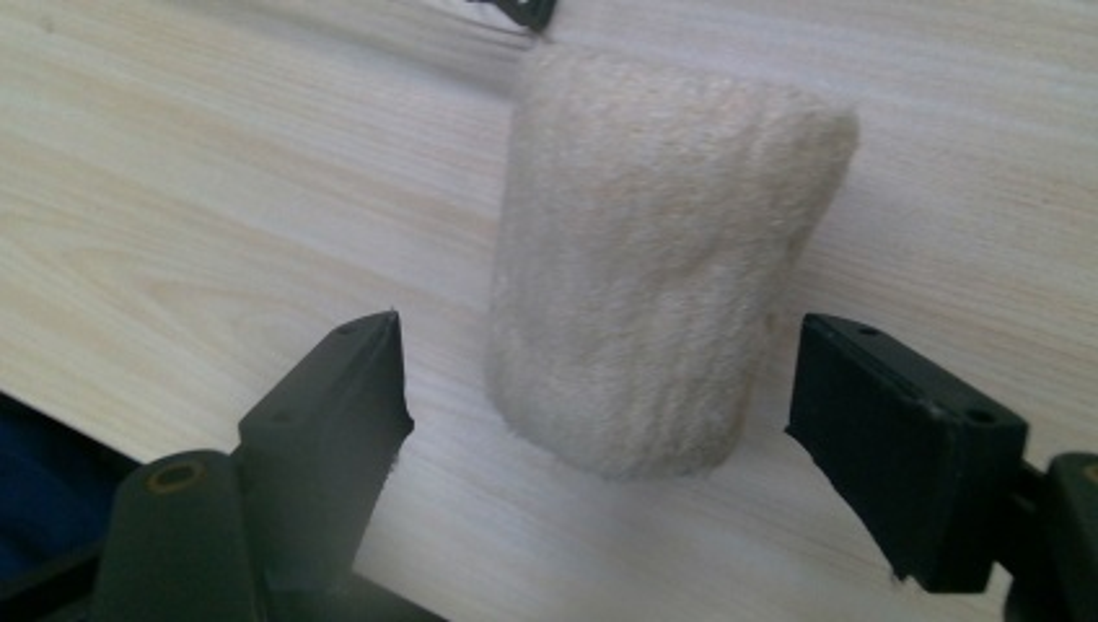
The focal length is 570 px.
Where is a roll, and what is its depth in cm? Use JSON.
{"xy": [661, 273], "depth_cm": 9.8}
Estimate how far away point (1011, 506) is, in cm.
6.5
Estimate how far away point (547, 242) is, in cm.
10.4
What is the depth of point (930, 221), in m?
0.137
